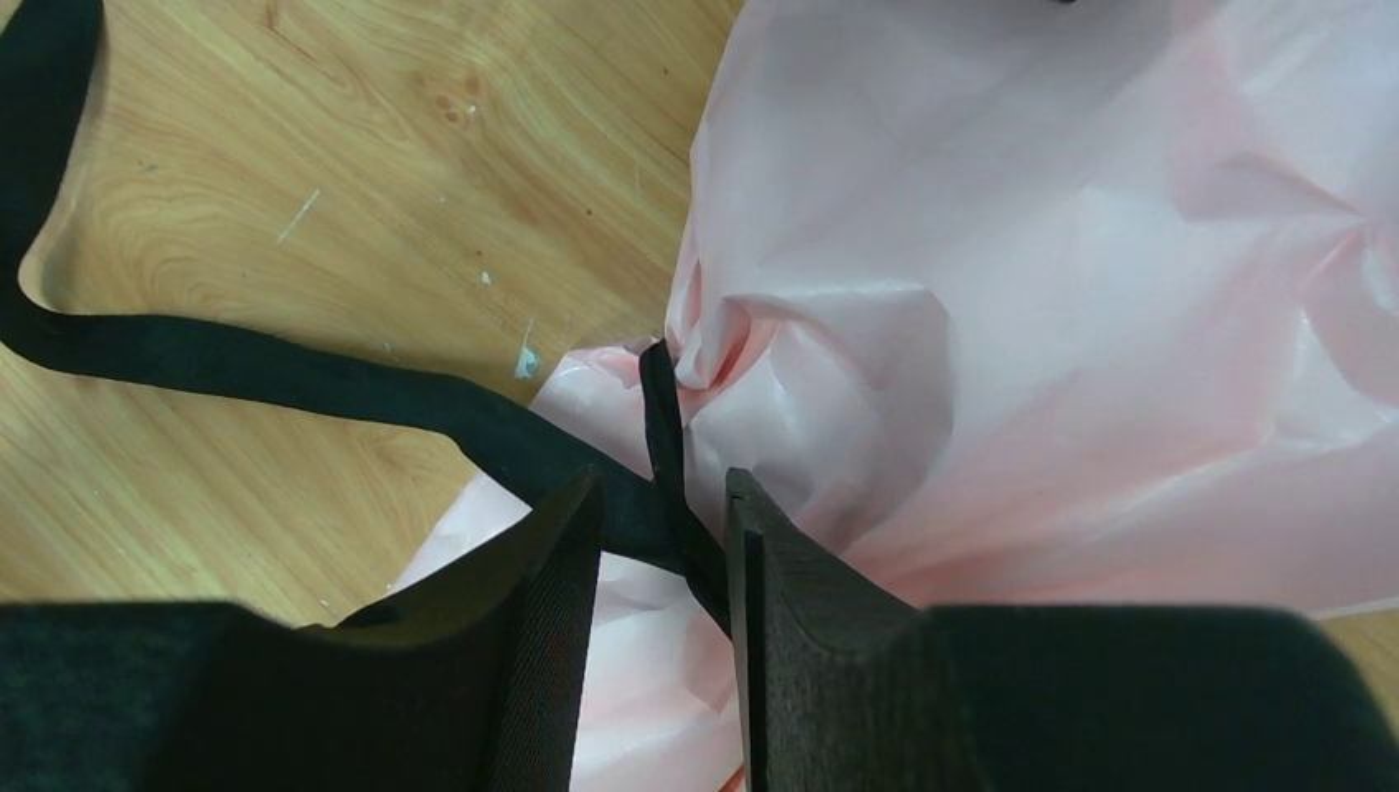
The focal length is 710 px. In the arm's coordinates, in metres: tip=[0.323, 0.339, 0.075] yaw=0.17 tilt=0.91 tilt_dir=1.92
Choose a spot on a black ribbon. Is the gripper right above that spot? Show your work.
Black ribbon: pixel (177, 353)
Spot straight below the gripper: (685, 477)
Offset right in the picture: about -0.184 m
Offset up in the picture: about 0.034 m
Picture right, in the arm's axes = (cos(yaw), sin(yaw)) = (cos(0.17), sin(0.17)) = (0.986, 0.169)
Picture up, in the arm's axes = (-sin(yaw), cos(yaw)) = (-0.169, 0.986)
Move = offset right * picture right + offset up * picture up = -0.184 * (0.986, 0.169) + 0.034 * (-0.169, 0.986) = (-0.187, 0.002) m
New position = tip + move = (0.323, 0.339) + (-0.187, 0.002) = (0.136, 0.341) m
Length of the move = sqrt((-0.187)^2 + 0.002^2) = 0.187 m
Lined up (within 0.02 m)? 0.187 >= 0.02, so no
